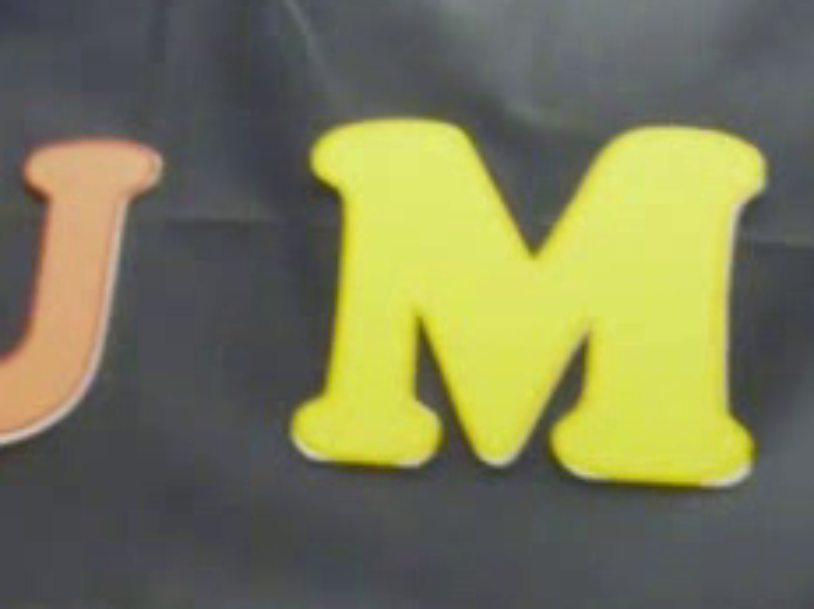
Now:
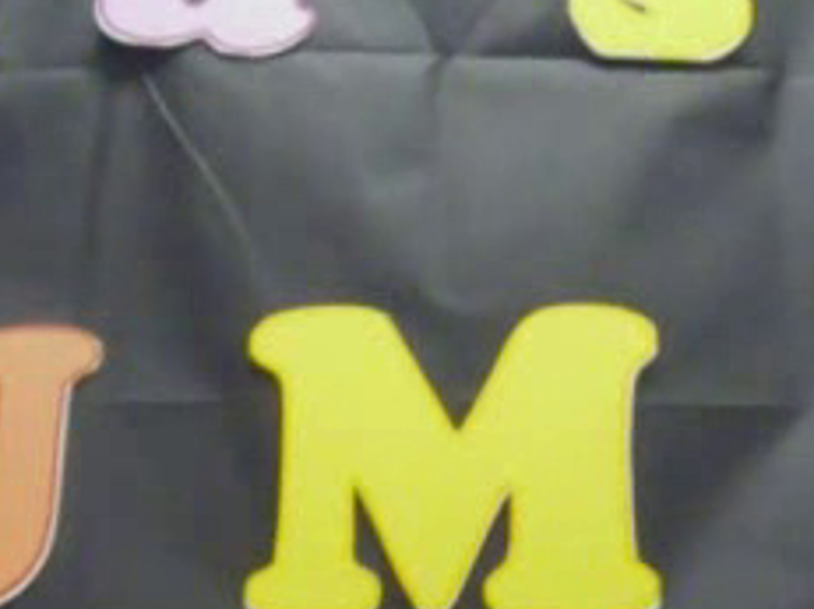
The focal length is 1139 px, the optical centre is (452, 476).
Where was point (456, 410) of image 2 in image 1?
[533, 235]
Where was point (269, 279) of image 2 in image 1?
[338, 91]
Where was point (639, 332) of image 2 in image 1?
[745, 163]
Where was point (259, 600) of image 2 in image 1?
[308, 434]
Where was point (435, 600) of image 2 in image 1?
[499, 445]
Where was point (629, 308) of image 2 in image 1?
[735, 136]
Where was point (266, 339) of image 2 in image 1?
[330, 153]
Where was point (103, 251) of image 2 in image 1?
[168, 66]
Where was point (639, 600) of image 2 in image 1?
[727, 461]
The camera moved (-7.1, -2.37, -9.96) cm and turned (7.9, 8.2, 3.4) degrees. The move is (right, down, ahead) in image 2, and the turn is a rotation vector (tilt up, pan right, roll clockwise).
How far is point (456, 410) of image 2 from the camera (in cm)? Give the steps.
Same point in image 1: (533, 235)
Lens distortion: too large to triangulate
Estimated depth ≈ 97.5 cm
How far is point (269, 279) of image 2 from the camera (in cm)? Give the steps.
Same point in image 1: (338, 91)
Lens distortion: too large to triangulate
Estimated depth ≈ 99.5 cm
